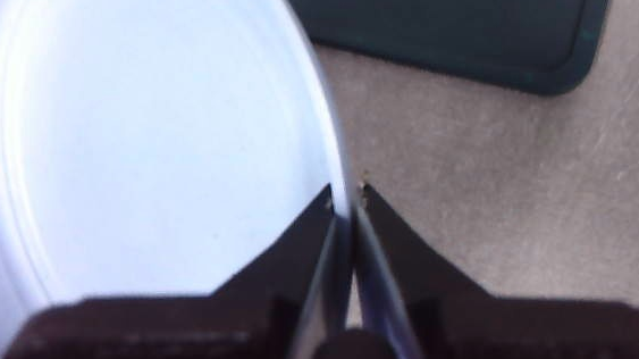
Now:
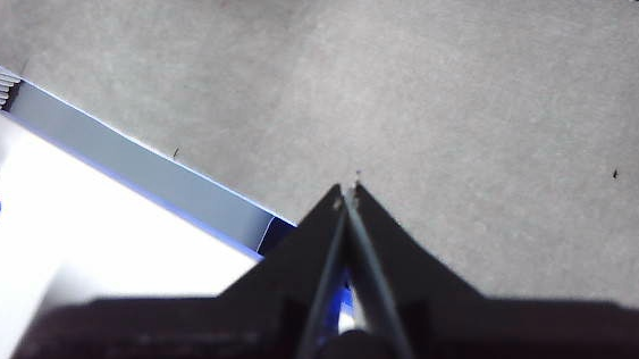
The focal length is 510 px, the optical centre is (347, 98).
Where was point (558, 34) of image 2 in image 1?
[442, 136]
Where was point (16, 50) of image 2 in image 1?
out of view
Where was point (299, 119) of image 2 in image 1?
hidden
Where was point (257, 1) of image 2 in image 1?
hidden
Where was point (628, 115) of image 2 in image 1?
[529, 232]
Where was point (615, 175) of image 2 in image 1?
hidden
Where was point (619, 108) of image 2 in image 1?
[518, 224]
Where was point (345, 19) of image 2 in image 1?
hidden
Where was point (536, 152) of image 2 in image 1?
hidden
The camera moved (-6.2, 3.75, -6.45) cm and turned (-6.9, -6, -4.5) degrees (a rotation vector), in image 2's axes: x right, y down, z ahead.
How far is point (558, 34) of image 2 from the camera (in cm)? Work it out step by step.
Match in image 1: (442, 136)
Lens distortion: small
With the camera's turn undone = (442, 136) rotated by (6.9, 6, 4.5) degrees = (497, 84)
Shift in x = 497 − 558 = -61 px
Pixels from centre = 497 − 347 = 150 px
Depth = (focal length × move right − pixels from centre × move ahead) ÷ shift = (510 × (-6.2) − 150 × (-6.45)) ÷ (-61) = (-3162 − (-967.5)) ÷ (-61) = -2194.5 ÷ (-61) = 36.0 cm
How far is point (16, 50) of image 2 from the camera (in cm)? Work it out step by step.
Match in image 1: out of view, so can't triangulate
Depth ≈ 55.1 cm
